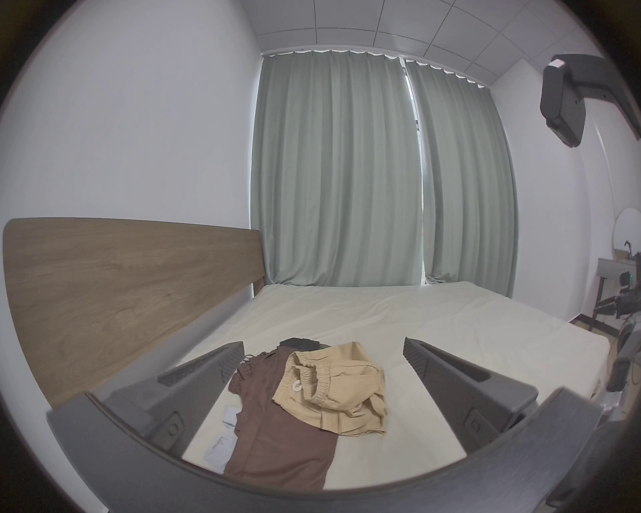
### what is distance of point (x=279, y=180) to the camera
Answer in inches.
The camera is 53.6 inches from point (x=279, y=180).

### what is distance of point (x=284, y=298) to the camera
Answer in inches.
The camera is 44.8 inches from point (x=284, y=298).

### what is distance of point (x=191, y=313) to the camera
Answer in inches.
The camera is 22.3 inches from point (x=191, y=313).

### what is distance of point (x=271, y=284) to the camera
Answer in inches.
The camera is 57.9 inches from point (x=271, y=284).

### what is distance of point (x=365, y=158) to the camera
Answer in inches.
The camera is 53.3 inches from point (x=365, y=158).

